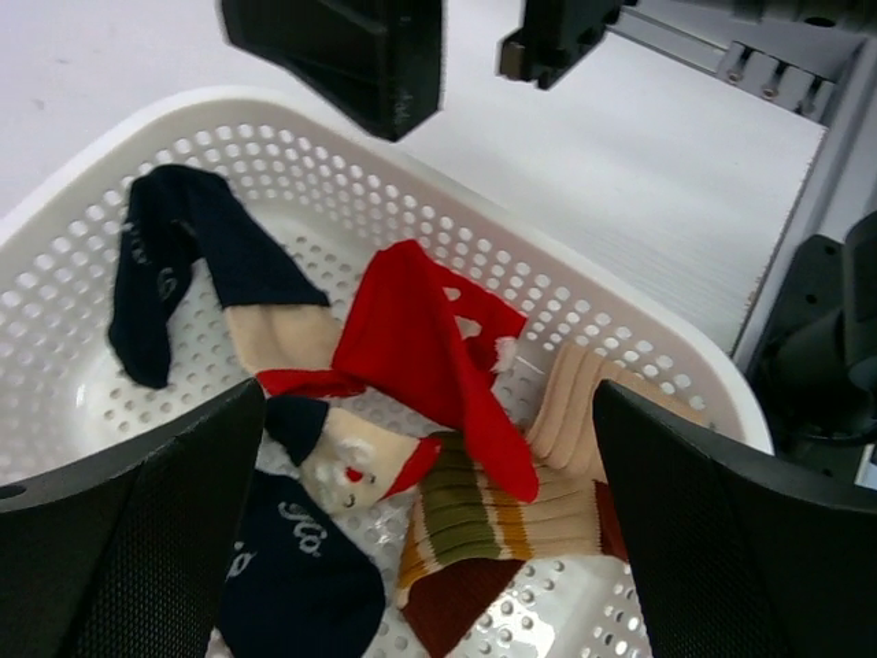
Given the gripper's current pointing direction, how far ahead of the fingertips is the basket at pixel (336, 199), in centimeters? 18.1 centimeters.
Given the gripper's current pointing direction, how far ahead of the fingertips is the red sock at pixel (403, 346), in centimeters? 9.0 centimeters.
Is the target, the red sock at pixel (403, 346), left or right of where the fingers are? Left.
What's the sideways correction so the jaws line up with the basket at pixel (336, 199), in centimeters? 5.6 centimeters to the left.
